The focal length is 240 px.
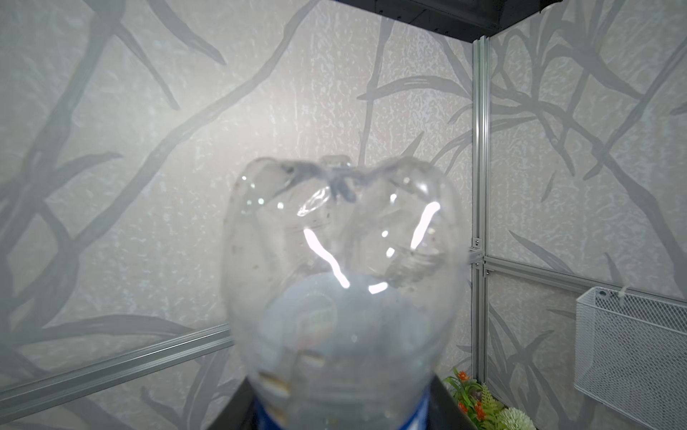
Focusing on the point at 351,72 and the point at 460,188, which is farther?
the point at 460,188

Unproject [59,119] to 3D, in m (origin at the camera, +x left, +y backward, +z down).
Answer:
(0.371, -0.315, -0.115)

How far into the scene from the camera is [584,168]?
0.52m

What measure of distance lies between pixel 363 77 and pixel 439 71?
0.24 m

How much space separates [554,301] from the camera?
59.3 cm

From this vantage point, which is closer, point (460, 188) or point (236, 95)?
point (236, 95)

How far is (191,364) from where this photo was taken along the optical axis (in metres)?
0.41

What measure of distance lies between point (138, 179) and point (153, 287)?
0.16 metres

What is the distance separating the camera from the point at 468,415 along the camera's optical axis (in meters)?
0.48

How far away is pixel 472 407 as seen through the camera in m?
0.48

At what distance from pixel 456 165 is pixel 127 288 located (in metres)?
0.76

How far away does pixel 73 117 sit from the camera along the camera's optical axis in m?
0.32

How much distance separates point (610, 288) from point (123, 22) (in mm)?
942

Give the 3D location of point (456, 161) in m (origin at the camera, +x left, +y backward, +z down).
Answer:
(-0.324, -0.681, -0.138)

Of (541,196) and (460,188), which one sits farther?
(460,188)

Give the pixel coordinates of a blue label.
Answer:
[414, 419]

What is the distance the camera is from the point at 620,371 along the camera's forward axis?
0.45 metres

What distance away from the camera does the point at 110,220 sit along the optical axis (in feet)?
1.14
